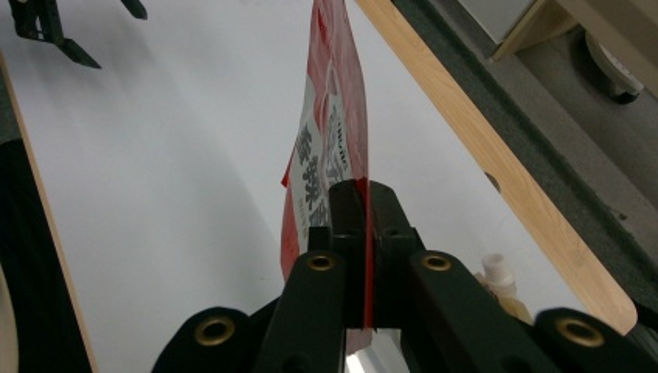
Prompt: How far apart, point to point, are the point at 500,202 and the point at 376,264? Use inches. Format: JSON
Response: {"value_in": 17.2}

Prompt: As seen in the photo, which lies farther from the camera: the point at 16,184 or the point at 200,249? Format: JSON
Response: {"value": "point at 16,184"}

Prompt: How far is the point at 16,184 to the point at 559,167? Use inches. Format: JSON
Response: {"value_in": 63.3}

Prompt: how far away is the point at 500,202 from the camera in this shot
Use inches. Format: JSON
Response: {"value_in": 17.9}

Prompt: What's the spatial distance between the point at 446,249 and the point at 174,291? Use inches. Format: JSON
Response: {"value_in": 12.2}

